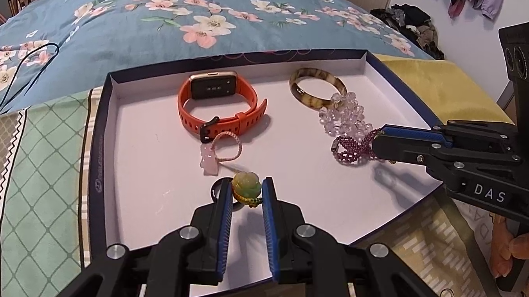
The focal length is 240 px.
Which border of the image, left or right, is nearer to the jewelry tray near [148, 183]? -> Left.
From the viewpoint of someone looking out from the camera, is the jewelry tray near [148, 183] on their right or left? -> Left.
